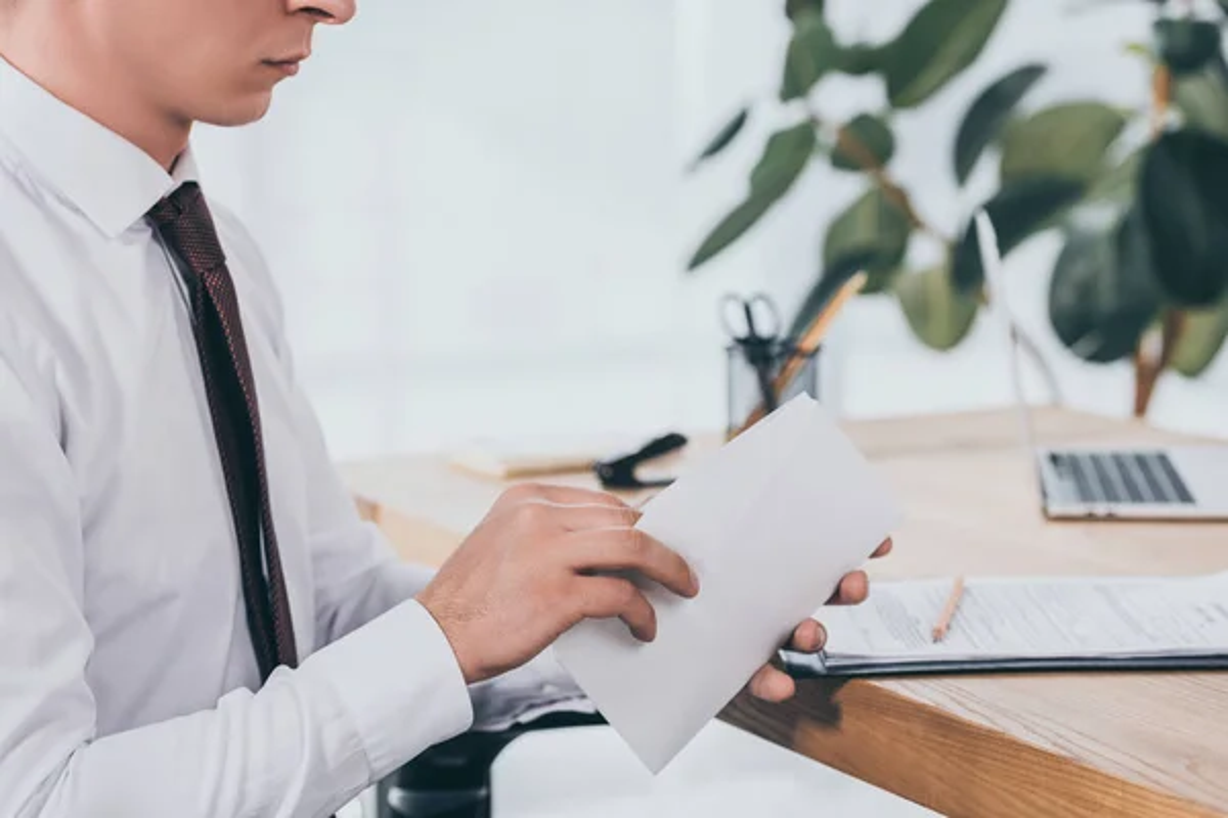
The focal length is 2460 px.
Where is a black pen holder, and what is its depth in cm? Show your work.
Location: (766, 381)
Endpoints: (727, 405), (819, 350)
Span in the image = sqrt((819 - 727)**2 + (405 - 350)**2) = 107 px
Real span ~ 10.3 cm
Distance from the camera = focal length * real span / span in the image = 2460 * 10.3 / 107 = 236.8 cm
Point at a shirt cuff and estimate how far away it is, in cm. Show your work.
Location: (398, 686)
Endpoints: (371, 620), (424, 749)
Span in the image = sqrt((424 - 371)**2 + (749 - 620)**2) = 139 px
Real span ~ 9.5 cm
Distance from the camera = focal length * real span / span in the image = 2460 * 9.5 / 139 = 168.1 cm
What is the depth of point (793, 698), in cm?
179.5
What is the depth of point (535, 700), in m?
1.99
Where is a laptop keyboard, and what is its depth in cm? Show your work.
Location: (1120, 477)
Endpoints: (1050, 463), (1188, 489)
Span in the image = sqrt((1188 - 1050)**2 + (489 - 463)**2) = 140 px
Real span ~ 13.1 cm
Distance from the camera = focal length * real span / span in the image = 2460 * 13.1 / 140 = 230.2 cm
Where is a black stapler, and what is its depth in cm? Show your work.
Location: (633, 461)
Endpoints: (602, 483), (686, 440)
Span in the image = sqrt((686 - 602)**2 + (483 - 440)**2) = 94 px
Real span ~ 8.9 cm
Distance from the camera = focal length * real span / span in the image = 2460 * 8.9 / 94 = 232.9 cm
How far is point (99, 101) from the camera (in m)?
1.79
